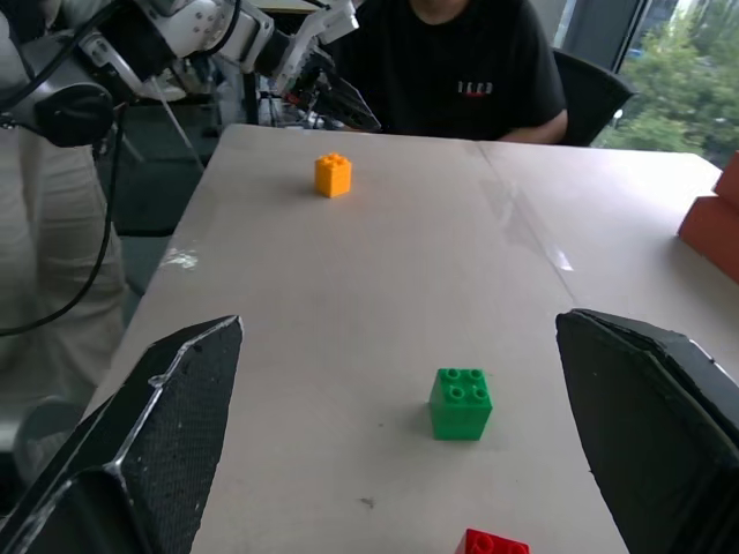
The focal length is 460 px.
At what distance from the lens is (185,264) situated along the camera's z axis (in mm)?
424

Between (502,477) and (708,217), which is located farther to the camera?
(708,217)

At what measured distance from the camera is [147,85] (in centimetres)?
38.9

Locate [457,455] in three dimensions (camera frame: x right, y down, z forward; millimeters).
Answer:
(60, 113, 289)

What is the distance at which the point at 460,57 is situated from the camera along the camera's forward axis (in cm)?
88.1

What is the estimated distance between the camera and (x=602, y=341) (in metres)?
0.08

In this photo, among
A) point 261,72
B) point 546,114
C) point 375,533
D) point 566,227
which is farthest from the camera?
point 546,114

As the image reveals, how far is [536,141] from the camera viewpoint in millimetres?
958

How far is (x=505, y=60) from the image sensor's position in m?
0.88

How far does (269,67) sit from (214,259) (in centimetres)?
20.3

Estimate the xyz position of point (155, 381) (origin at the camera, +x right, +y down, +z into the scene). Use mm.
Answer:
(-31, 16, 68)

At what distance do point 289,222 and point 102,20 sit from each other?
237 mm

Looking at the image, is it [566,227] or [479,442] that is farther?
[566,227]

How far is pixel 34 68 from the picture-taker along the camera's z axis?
1.071 feet

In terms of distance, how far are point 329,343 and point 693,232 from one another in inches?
17.45

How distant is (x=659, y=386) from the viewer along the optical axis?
0.218 ft

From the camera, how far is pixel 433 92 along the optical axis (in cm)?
92.4

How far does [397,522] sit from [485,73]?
0.87 meters

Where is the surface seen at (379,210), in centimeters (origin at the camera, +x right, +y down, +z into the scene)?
(1.8, -7.8, 52.8)

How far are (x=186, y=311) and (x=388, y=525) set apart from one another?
0.23 meters

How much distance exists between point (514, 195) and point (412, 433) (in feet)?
1.29

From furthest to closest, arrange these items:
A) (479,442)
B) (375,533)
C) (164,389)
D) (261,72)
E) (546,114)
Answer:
(546,114) → (261,72) → (479,442) → (375,533) → (164,389)

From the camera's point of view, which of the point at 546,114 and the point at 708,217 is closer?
the point at 708,217
